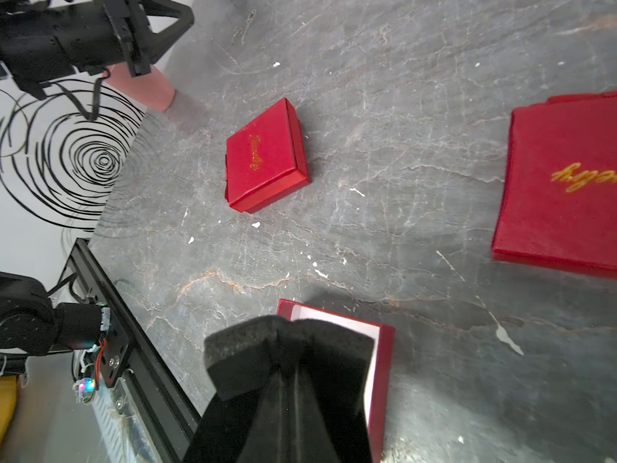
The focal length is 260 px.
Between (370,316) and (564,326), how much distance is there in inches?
4.01

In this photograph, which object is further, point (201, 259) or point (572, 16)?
point (201, 259)

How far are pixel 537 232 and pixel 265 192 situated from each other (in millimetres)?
197

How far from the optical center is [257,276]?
10.33 inches

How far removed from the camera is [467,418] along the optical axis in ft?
0.511

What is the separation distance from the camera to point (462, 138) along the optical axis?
7.83 inches

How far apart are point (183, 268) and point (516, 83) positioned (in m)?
0.368

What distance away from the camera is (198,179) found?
370 mm

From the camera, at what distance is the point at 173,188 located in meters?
0.401

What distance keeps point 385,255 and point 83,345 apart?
17.19 inches

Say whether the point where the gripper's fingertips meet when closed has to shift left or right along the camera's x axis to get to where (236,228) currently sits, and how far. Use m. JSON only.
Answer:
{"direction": "left", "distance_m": 0.079}

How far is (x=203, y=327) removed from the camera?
283 mm

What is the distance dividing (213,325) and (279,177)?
0.548ft

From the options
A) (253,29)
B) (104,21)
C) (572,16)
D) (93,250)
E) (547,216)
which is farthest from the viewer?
(93,250)

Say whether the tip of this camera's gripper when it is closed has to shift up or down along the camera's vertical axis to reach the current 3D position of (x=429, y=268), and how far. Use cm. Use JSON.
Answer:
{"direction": "up", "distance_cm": 2.6}

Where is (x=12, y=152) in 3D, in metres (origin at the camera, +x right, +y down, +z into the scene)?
(-0.589, -0.145, 0.462)

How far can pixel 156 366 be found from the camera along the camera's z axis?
30.5 cm

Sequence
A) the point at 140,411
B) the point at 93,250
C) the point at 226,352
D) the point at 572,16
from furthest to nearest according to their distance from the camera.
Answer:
1. the point at 93,250
2. the point at 140,411
3. the point at 572,16
4. the point at 226,352

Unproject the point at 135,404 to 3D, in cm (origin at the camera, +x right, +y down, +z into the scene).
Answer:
(-21.5, 20.0, 30.3)

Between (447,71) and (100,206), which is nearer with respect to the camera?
(447,71)

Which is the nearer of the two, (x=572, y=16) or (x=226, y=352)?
(x=226, y=352)

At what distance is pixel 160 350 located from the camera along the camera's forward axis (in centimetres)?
31.1

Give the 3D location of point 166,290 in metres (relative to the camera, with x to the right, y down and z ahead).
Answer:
(-0.196, 0.076, 0.338)

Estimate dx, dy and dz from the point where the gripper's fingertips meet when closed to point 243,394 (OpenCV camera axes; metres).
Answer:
(-0.016, 0.004, -0.005)

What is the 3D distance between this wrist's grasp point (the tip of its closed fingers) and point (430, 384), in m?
0.117

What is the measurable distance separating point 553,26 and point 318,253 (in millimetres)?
219

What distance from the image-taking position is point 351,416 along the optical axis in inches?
3.38
